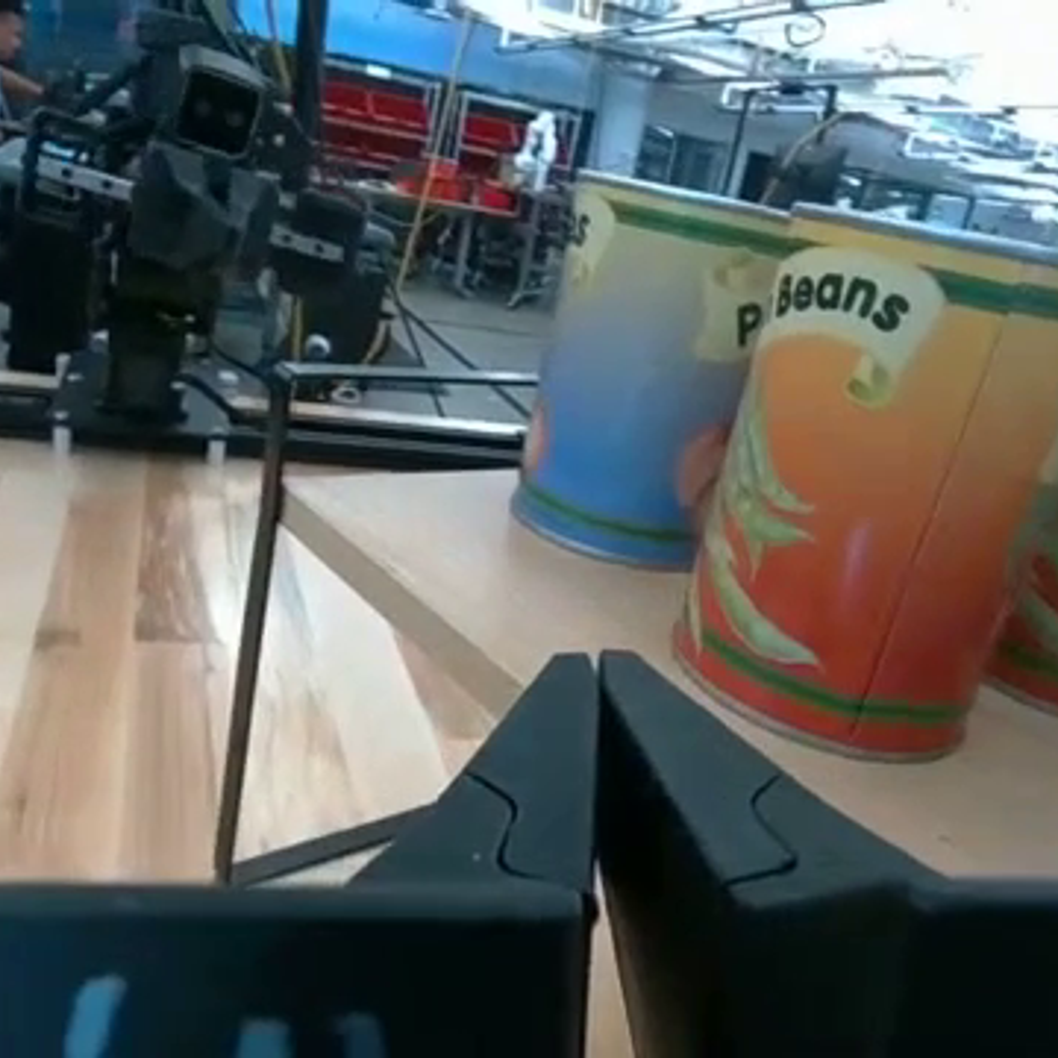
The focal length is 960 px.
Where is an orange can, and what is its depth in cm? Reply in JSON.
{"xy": [933, 362], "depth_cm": 16.1}
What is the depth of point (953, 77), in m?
4.262
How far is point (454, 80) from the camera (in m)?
4.372
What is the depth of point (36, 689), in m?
0.404
